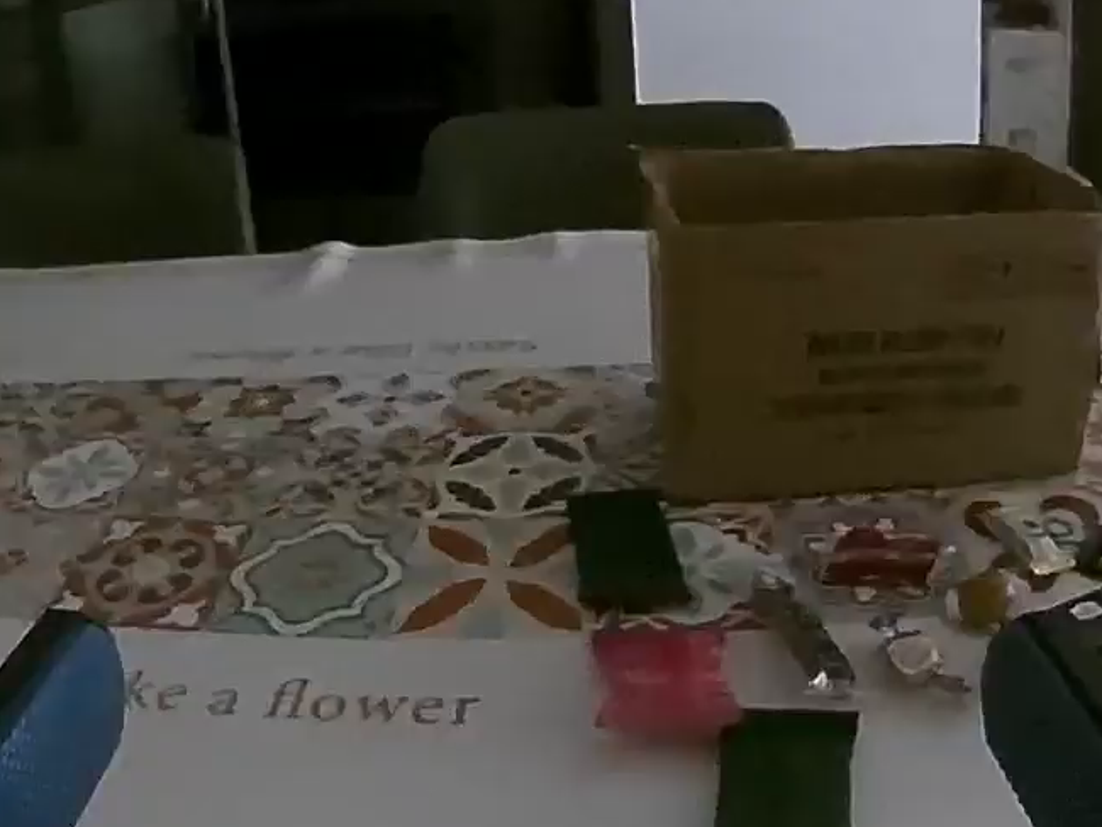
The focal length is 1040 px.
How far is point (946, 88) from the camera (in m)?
1.646
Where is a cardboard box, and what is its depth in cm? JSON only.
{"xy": [870, 321], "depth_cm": 48.2}
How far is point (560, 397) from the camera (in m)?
0.662
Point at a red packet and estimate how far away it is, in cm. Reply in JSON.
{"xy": [663, 671], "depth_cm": 37.9}
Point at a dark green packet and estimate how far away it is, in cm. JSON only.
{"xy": [785, 756], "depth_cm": 34.5}
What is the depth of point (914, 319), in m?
0.481
